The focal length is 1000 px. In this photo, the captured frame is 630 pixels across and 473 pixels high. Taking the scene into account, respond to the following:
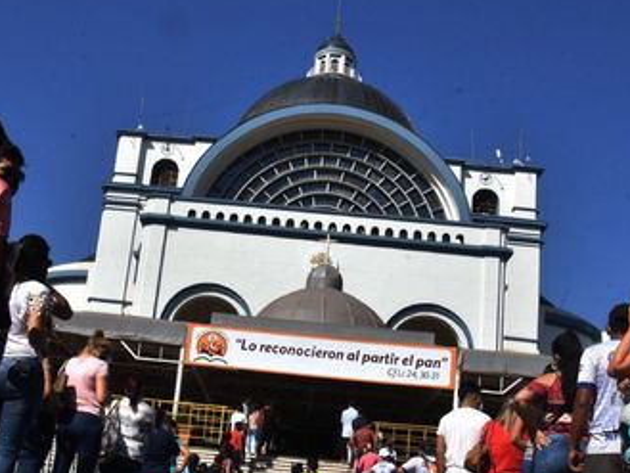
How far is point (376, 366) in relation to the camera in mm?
22422

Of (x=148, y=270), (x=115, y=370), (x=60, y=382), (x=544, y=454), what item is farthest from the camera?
(x=148, y=270)

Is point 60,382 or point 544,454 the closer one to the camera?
point 544,454

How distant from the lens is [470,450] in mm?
6970

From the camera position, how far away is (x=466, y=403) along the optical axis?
7.90 meters

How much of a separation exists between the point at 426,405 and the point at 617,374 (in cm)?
2212

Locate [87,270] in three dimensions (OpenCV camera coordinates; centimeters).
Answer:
(-907, 137, 3944)

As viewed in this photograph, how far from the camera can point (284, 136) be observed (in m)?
37.1

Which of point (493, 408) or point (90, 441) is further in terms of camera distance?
point (493, 408)

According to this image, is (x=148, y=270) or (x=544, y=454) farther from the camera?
(x=148, y=270)

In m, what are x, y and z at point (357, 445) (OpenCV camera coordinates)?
(0.81, 4.02, 19.06)

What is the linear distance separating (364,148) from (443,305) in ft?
22.5

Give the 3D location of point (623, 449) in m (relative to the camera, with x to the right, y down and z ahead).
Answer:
(1.64, 1.13, 5.28)

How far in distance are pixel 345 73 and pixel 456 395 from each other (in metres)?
30.3

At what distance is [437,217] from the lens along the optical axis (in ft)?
122

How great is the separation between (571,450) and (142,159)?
34.8 metres

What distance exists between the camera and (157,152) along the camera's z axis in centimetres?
3939

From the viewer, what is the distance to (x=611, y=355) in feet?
17.3

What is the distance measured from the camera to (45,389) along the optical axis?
5697mm

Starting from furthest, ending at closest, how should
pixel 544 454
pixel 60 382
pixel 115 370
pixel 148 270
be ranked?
pixel 148 270, pixel 115 370, pixel 60 382, pixel 544 454

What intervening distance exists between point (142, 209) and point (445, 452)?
97.0ft

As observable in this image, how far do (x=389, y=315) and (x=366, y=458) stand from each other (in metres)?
19.2

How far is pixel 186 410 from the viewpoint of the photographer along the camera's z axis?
25963 millimetres
